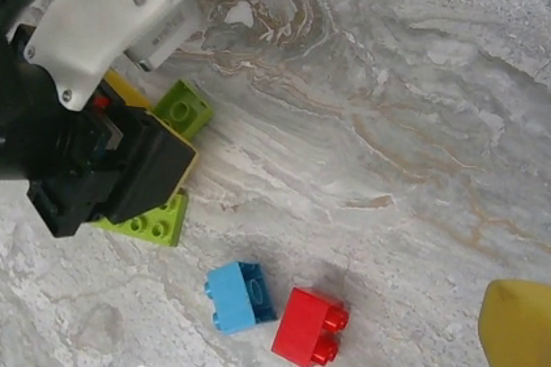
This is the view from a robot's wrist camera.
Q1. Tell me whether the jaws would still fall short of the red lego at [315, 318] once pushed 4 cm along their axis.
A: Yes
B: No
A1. A

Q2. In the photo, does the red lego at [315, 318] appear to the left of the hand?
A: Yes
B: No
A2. B

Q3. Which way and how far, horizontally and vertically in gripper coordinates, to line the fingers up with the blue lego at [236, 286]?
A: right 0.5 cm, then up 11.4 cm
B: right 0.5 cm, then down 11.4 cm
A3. B

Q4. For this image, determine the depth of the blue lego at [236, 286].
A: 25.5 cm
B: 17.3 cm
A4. A

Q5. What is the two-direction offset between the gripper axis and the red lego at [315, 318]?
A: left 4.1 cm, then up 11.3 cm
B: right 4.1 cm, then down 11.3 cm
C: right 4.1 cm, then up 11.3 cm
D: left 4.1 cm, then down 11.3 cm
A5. B

